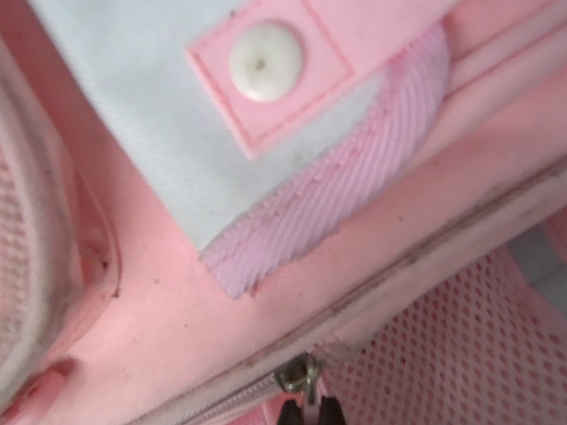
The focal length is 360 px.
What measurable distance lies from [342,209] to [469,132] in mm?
27

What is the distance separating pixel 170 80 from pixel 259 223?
0.029 metres

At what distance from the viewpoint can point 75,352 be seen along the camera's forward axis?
0.298 feet

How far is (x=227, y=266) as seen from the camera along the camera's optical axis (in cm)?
6.9

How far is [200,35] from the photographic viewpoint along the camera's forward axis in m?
0.064

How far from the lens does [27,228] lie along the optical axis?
0.233 feet

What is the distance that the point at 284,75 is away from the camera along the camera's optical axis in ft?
0.205

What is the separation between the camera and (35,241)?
0.219ft

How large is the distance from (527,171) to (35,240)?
0.296 ft

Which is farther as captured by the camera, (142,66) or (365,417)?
(365,417)

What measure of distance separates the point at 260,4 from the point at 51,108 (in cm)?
4.6

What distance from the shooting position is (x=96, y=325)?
0.087m

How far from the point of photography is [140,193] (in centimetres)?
7.8

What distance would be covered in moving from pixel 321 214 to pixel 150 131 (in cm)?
3.6

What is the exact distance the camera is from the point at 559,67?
56mm

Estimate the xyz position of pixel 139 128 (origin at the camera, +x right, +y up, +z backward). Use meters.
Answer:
(-0.027, 0.015, -0.071)

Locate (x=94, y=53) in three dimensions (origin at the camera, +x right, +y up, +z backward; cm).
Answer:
(-3.4, 2.7, -6.9)

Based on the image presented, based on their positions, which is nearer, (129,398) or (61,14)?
(61,14)

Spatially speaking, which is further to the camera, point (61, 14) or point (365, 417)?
point (365, 417)

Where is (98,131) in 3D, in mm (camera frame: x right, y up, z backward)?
(-36, 15, -74)

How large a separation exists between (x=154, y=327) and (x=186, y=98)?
4.9 centimetres
